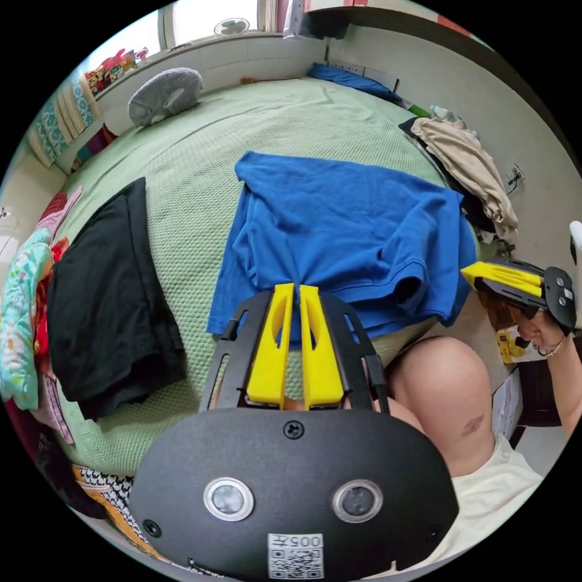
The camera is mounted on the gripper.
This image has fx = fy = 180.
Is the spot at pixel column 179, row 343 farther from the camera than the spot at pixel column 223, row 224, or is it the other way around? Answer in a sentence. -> I think the spot at pixel column 223, row 224.
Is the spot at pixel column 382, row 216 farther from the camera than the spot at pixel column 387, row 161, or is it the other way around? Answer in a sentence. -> I think the spot at pixel column 387, row 161.
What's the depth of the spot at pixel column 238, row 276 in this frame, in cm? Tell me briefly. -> Roughly 24.0 cm.
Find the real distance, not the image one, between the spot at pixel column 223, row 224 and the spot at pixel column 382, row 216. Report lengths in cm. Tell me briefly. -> approx 26.7 cm
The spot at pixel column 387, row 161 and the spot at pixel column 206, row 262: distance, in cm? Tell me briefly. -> Close to 45.2 cm.
